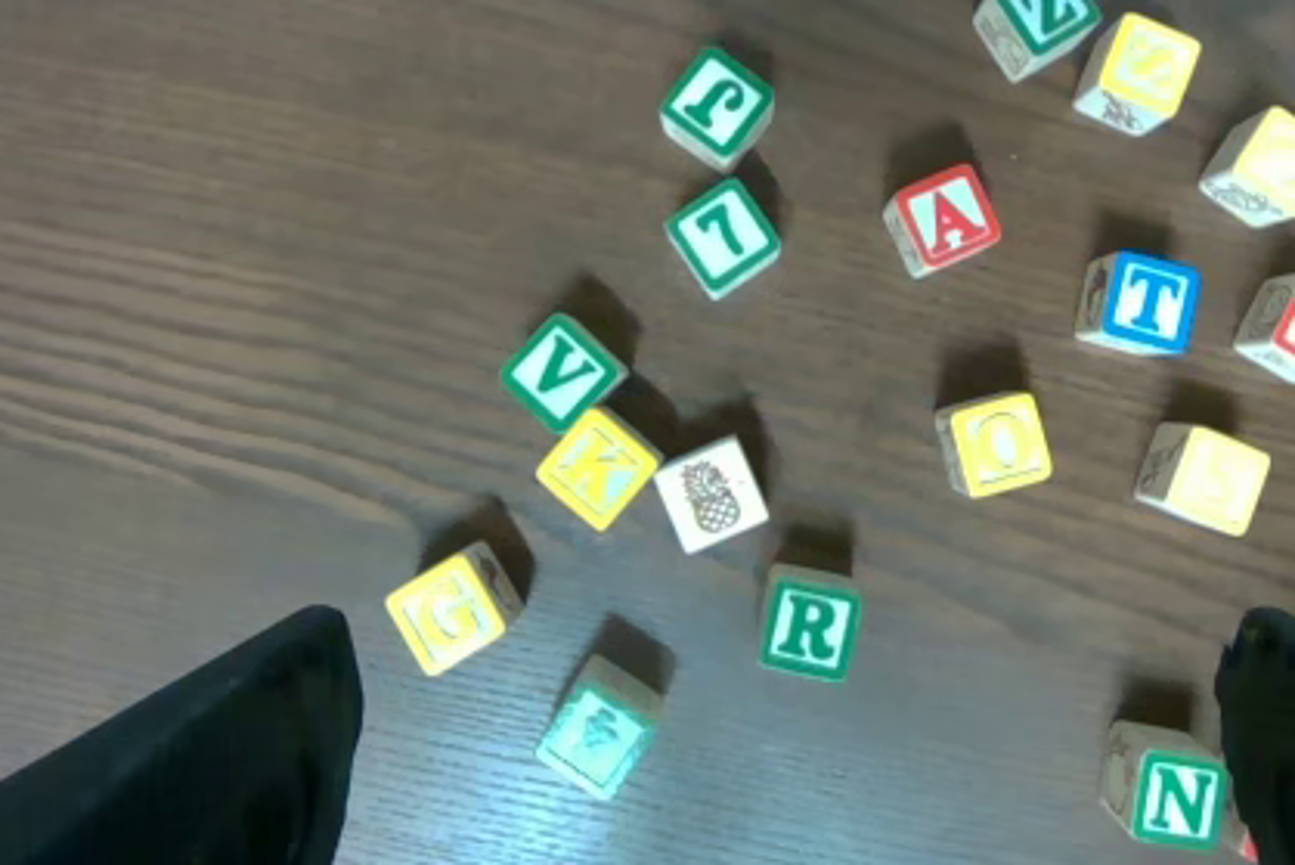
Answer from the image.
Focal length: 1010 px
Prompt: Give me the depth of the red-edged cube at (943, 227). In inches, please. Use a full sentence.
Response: The red-edged cube at (943, 227) appears at a camera distance of 13.7 in.

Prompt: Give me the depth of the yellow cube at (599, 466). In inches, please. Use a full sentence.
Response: The yellow cube at (599, 466) appears at a camera distance of 13.2 in.

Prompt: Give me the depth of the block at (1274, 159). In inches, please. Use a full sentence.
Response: The block at (1274, 159) appears at a camera distance of 14.0 in.

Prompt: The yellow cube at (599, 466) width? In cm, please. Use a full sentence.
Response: To grasp the yellow cube at (599, 466), the gripper must open about 3.0 cm.

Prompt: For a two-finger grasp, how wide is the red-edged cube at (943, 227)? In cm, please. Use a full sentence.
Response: For the red-edged cube at (943, 227), the width is 3.5 cm.

